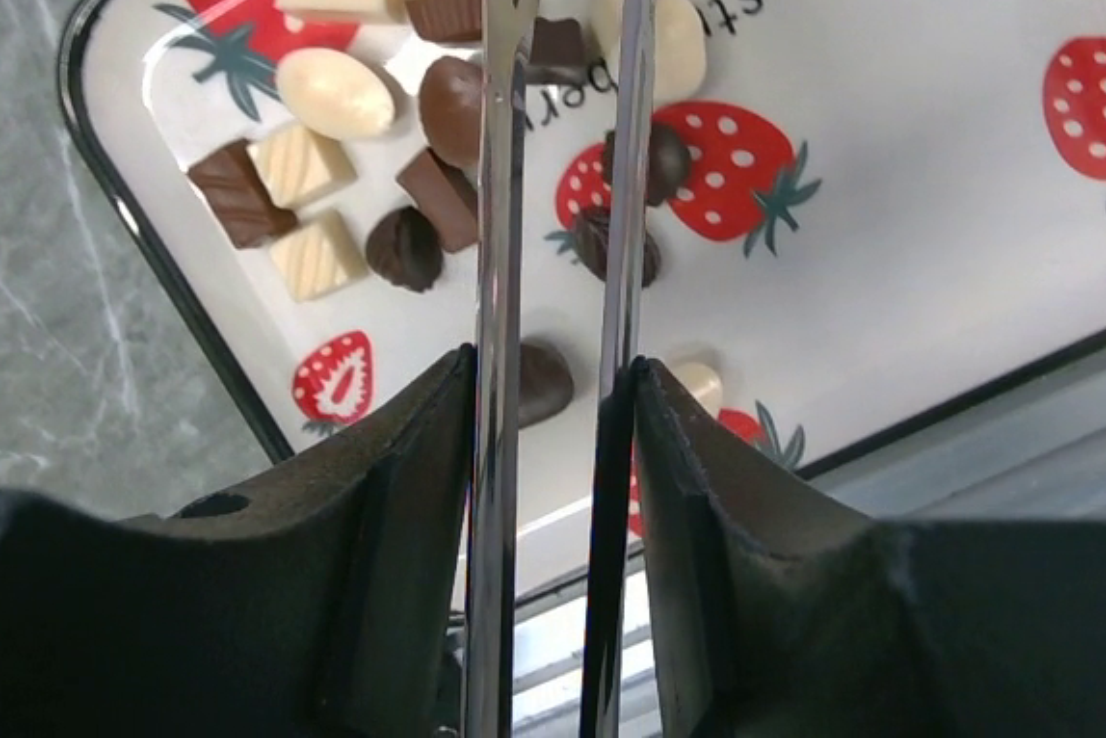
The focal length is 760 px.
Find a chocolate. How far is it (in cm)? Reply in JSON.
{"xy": [251, 218], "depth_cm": 26.0}
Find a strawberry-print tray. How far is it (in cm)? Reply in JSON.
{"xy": [941, 130], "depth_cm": 26.0}
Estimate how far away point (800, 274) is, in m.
0.273
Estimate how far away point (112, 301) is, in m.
0.287
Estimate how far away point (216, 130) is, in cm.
26.8
